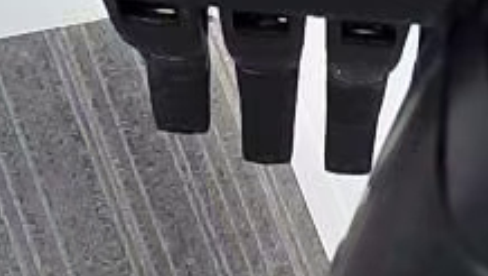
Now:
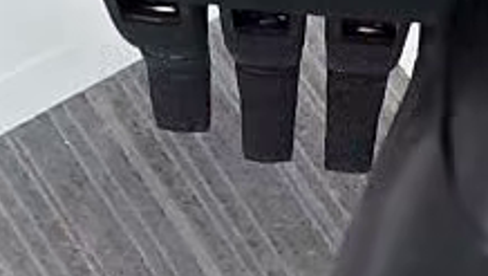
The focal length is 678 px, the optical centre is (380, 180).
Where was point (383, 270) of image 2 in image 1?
on the gripper
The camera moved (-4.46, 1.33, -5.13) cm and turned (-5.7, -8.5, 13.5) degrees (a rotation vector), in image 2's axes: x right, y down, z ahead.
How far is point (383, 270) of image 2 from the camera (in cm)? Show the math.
Same point in image 1: it moves with the camera, so can't triangulate
Depth by eye ≈ 6.4 cm
